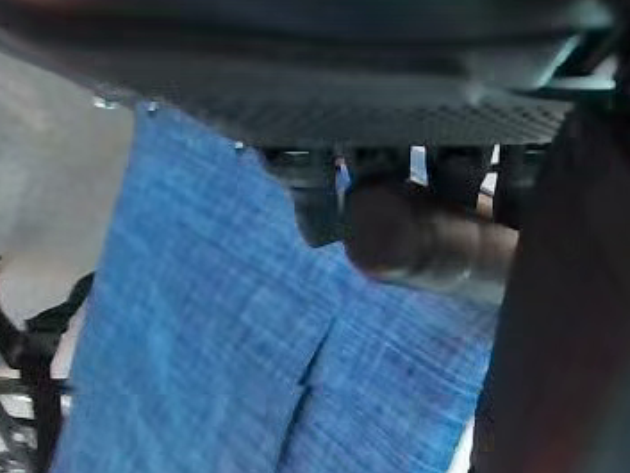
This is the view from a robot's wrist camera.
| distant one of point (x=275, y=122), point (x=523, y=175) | point (x=523, y=175) |
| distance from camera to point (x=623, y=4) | 4.7 centimeters |
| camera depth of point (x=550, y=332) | 5.5 centimeters |
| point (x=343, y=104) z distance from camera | 7.4 centimeters |
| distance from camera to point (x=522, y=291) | 6.2 centimeters |
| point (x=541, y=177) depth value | 6.1 centimeters |
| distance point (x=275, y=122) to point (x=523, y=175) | 6.6 centimeters |
